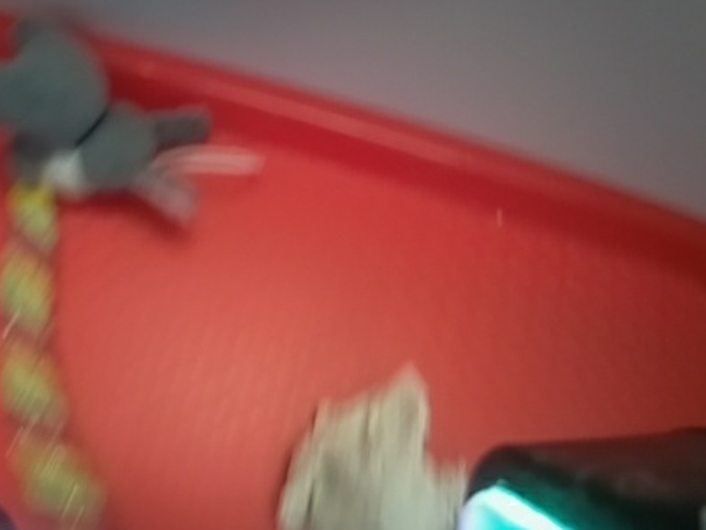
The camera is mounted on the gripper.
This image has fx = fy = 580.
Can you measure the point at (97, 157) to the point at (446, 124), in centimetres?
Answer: I'd say 13.2 centimetres.
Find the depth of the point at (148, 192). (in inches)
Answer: Roughly 8.1 inches.
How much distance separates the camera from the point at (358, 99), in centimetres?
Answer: Its depth is about 23.4 centimetres.
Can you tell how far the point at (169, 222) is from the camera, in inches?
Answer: It's about 8.3 inches away.
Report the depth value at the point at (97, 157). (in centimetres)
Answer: It's 19.8 centimetres away.
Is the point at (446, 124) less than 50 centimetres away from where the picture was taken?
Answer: Yes
